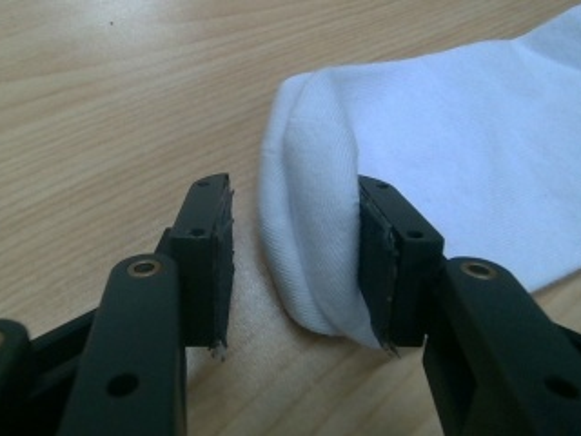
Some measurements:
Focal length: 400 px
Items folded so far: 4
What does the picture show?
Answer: It shows the black jaws of a gripper on either side of the end of a white cloth item on a wooden surface.
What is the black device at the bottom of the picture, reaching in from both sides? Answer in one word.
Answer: Gripper
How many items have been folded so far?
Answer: 4 items
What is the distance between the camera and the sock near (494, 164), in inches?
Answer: 4.9 inches
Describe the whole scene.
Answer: A black two-fingered gripper is open around the folded end of a white piece of fabric. The fabric lies on a light wood-grain surface and stretches away towards the upper right.
